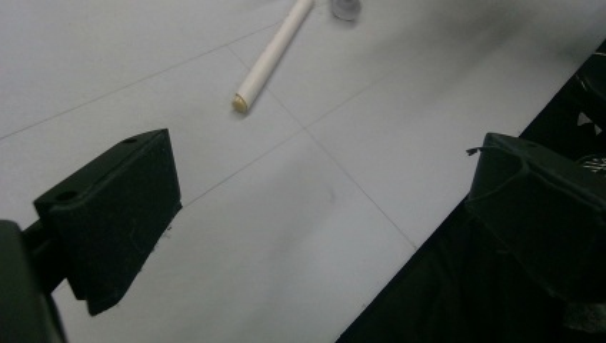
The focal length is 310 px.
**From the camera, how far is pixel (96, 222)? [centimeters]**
approximately 6.0 cm

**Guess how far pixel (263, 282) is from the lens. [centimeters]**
approximately 16.5 cm

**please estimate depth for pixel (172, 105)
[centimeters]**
approximately 20.2 cm

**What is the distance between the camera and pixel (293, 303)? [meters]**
approximately 0.163 m

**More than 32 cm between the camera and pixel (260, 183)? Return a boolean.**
false

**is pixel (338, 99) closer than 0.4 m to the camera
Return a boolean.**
true

